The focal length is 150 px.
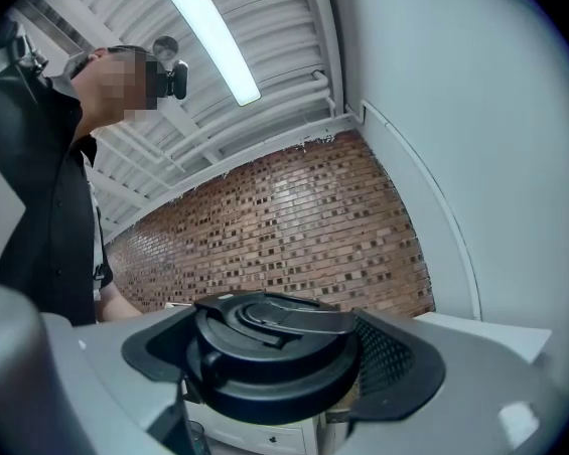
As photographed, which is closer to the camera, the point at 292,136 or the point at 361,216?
the point at 361,216

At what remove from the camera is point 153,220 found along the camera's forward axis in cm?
186.7

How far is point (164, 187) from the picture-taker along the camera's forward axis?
2.160m

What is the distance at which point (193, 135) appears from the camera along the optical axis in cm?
130.5

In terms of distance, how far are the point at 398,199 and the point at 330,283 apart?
0.826 metres

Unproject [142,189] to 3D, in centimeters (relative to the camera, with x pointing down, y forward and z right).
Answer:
(-71.0, 206.2, -251.3)

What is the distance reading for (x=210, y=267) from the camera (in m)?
1.293

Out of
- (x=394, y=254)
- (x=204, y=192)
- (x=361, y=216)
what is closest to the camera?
(x=394, y=254)

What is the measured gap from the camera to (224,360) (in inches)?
2.29

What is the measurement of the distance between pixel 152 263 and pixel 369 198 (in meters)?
2.528

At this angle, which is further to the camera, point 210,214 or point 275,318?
point 210,214

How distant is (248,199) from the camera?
142.8cm

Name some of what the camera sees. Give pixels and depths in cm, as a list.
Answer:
- lid [272, 347]: 6.9 cm

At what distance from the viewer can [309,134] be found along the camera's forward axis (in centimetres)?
152.2

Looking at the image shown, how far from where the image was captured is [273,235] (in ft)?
4.024

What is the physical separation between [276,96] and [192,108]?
0.912m

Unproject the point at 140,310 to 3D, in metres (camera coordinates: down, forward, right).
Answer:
(1.106, 1.385, -1.928)

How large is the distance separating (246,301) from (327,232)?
1.070 m
